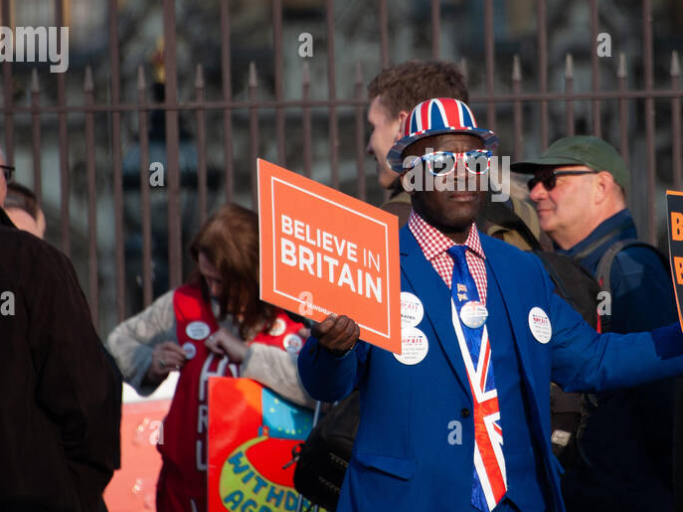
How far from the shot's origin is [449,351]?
140 inches

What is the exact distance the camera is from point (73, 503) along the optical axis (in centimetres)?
440

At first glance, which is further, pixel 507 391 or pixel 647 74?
pixel 647 74

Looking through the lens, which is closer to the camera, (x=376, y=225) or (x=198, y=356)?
(x=376, y=225)

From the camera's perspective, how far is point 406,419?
3.54m

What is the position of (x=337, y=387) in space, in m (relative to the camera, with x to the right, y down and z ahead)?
(-0.01, 0.28, 3.46)

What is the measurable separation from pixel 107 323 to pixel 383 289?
1443 centimetres

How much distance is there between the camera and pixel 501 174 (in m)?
4.95

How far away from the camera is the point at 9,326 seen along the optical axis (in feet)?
14.2

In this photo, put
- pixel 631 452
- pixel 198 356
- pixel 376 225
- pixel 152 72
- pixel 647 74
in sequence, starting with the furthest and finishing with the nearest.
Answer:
pixel 152 72 > pixel 647 74 > pixel 198 356 > pixel 631 452 > pixel 376 225

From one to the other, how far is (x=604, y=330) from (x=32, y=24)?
764 inches

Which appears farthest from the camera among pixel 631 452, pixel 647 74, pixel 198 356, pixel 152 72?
pixel 152 72

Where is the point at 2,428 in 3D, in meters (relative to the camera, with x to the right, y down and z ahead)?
(-0.87, 0.45, 4.30)

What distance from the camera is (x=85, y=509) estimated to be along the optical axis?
446cm

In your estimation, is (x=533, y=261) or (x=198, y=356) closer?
(x=533, y=261)

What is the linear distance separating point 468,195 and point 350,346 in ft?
1.75

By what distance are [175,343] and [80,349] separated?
150 cm

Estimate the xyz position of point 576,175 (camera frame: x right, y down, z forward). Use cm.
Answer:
(68, -24, 475)

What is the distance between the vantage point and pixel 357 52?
20910mm

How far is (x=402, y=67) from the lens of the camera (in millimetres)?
4525

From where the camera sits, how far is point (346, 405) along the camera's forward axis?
4.16 m

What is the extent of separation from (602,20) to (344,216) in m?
18.5

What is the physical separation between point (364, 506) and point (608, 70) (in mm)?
16709
